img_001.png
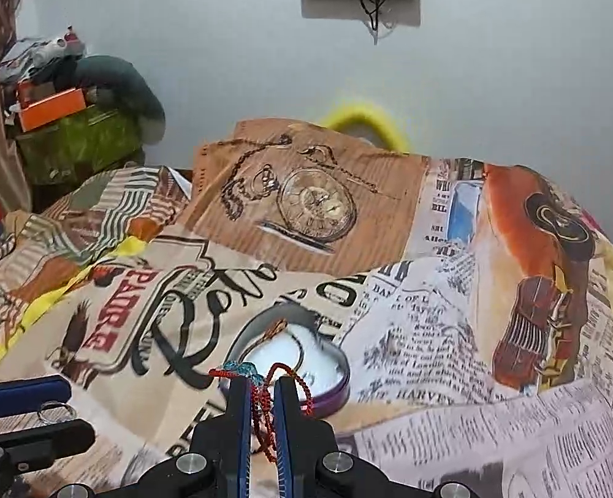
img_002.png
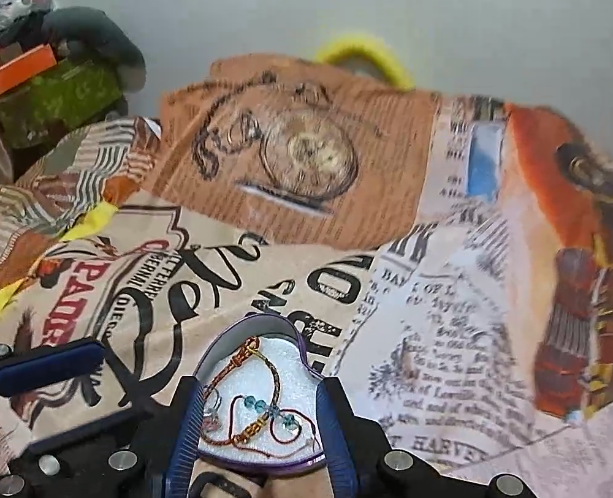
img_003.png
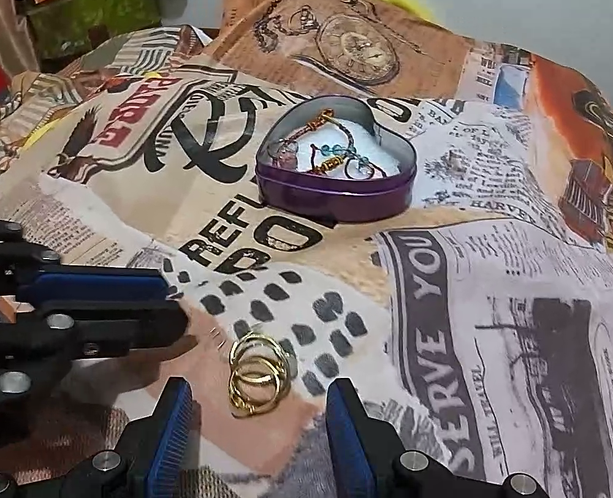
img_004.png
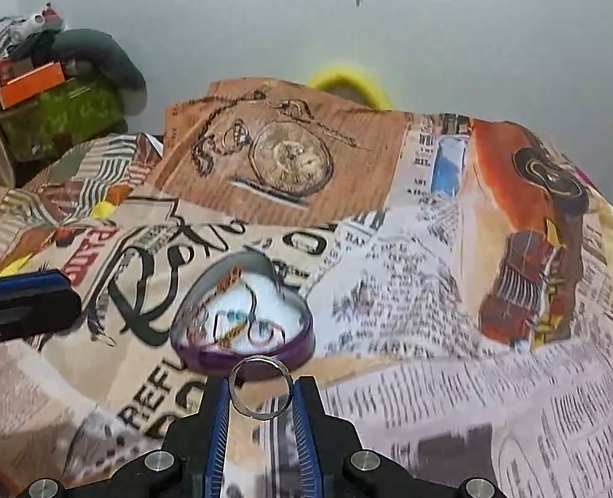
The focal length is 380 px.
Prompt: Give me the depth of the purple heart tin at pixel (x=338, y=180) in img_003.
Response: Around 218 millimeters.

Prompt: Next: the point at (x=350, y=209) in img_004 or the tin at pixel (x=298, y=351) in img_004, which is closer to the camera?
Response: The tin at pixel (x=298, y=351) in img_004, by the look of it.

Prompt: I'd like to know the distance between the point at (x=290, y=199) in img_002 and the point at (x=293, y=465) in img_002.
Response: Straight line: 329 millimeters.

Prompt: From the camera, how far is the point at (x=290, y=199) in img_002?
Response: The point at (x=290, y=199) in img_002 sits about 459 millimeters away.

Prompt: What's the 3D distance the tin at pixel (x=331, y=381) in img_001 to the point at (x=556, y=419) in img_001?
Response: Close to 204 millimeters.

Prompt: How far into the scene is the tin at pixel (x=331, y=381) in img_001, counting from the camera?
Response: Roughly 281 millimeters from the viewpoint.

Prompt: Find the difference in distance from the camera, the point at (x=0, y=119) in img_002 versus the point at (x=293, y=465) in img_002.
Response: 990 millimeters.

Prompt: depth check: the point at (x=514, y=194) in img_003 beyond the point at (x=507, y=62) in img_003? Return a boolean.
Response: false

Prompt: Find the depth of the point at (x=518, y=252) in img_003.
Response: Close to 188 millimeters.

